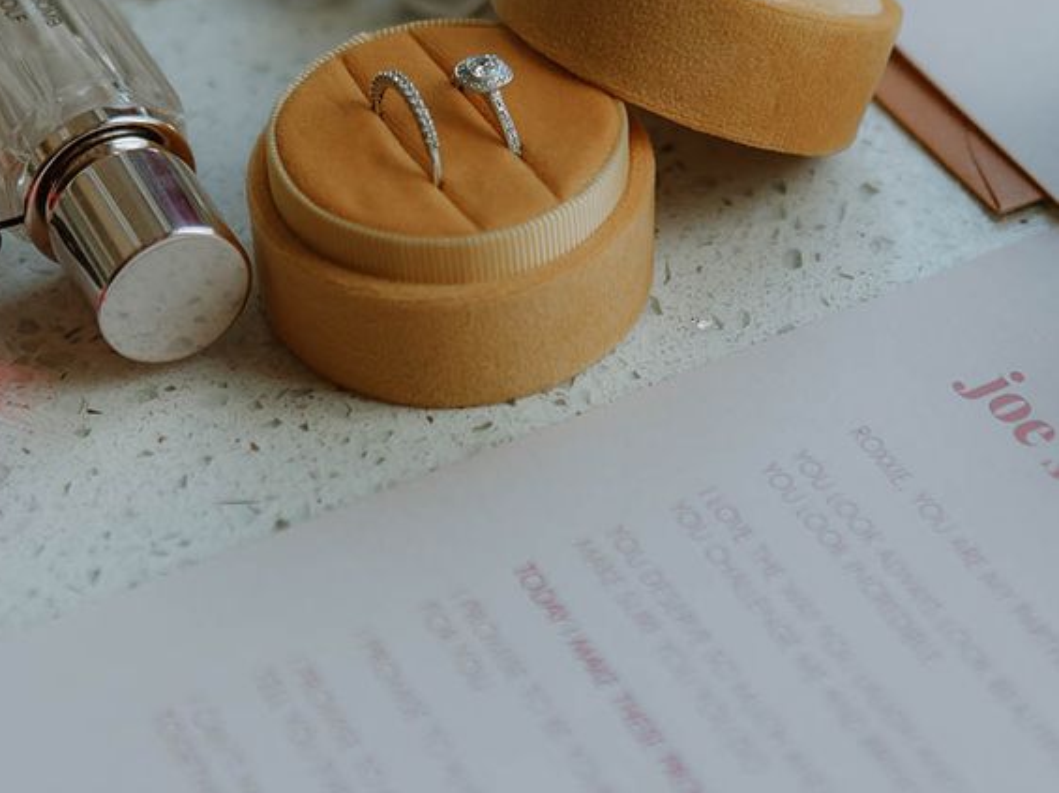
> Any idea how wide the silver bottle cap located at (147, 252) is?
Around 2.1 cm.
> distance camera the silver bottle cap located at (147, 252)
Around 40.9 cm.
